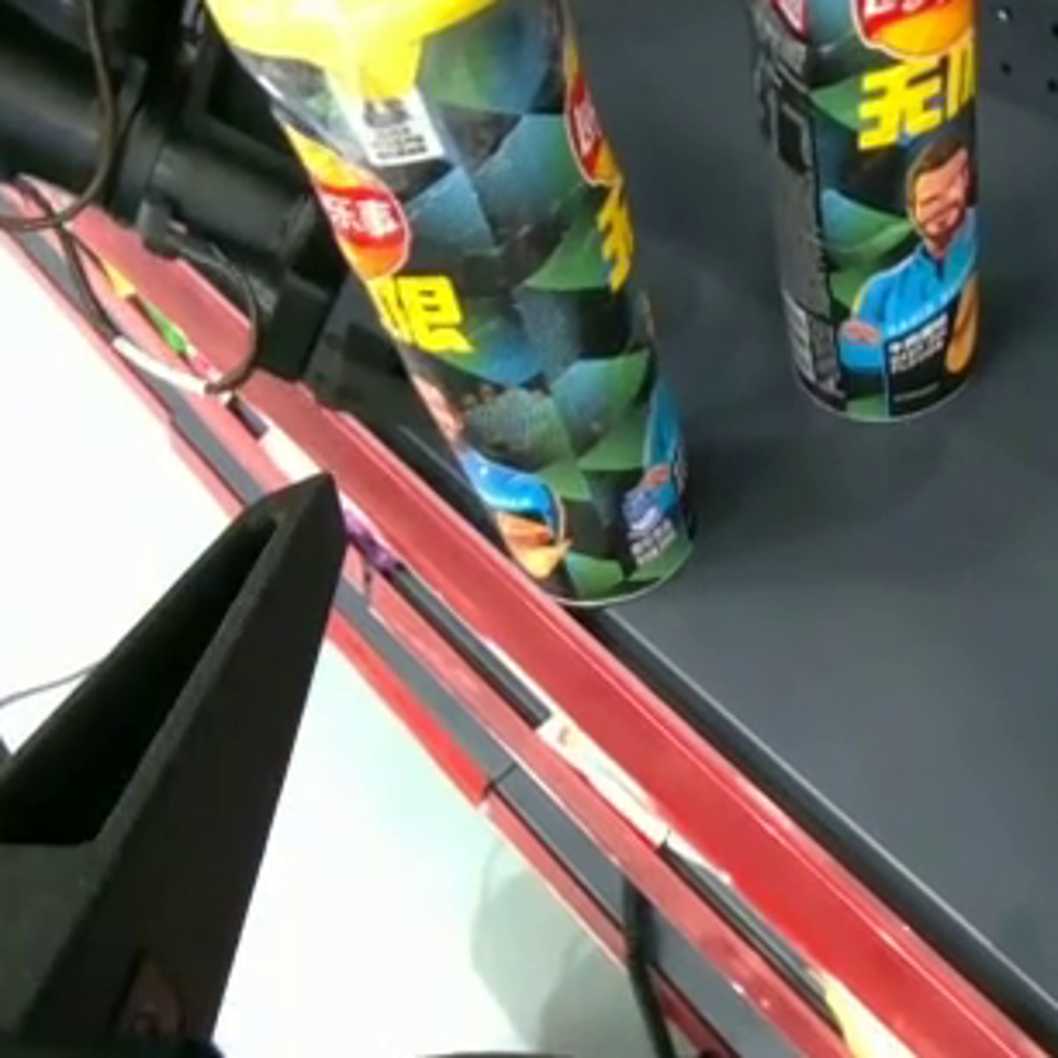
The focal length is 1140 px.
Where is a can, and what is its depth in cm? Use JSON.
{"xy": [399, 32], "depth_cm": 20.0}
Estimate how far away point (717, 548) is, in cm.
37.7
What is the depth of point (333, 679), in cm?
153.2
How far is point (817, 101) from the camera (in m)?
0.286
